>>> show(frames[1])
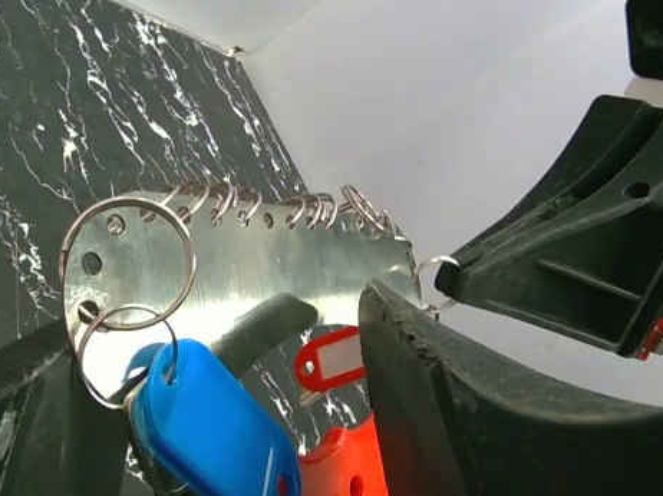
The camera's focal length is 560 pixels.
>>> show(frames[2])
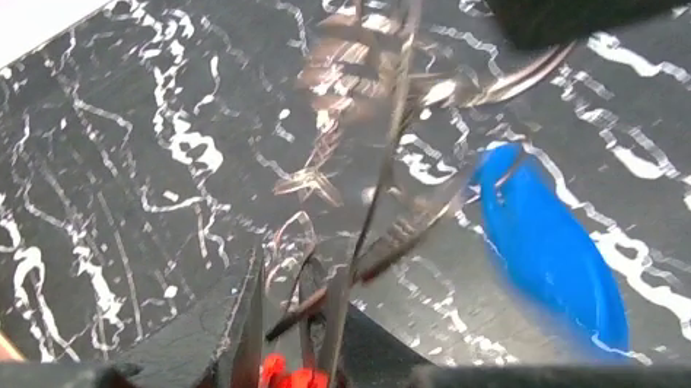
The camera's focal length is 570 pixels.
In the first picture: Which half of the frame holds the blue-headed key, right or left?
Left
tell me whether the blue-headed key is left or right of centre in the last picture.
Right
